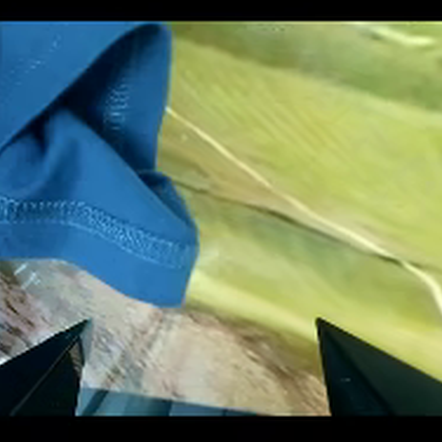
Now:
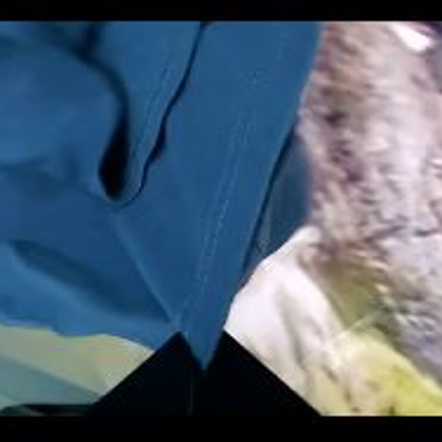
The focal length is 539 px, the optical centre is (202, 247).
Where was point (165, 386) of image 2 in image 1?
on the gripper
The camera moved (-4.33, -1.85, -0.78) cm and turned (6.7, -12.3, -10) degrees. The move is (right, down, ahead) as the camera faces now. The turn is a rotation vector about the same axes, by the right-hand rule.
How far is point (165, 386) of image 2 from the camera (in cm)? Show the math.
Match in image 1: it moves with the camera, so can't triangulate
Depth ~ 14.0 cm
